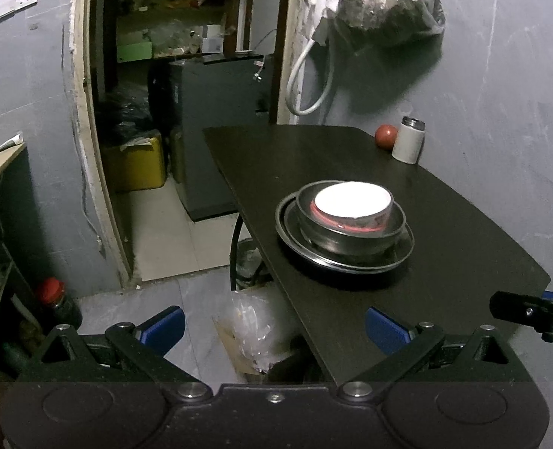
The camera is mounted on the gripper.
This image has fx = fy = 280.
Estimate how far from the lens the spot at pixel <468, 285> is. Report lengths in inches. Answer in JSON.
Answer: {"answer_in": 11.9}
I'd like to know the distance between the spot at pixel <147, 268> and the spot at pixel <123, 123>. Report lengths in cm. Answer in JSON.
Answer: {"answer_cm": 88.0}
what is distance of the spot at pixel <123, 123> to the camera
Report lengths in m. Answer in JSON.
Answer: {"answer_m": 1.423}
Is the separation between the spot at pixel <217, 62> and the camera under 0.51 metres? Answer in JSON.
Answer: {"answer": false}
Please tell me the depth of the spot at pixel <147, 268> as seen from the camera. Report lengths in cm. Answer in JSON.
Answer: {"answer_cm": 122.8}
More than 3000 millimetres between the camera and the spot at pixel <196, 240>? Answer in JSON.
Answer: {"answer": false}
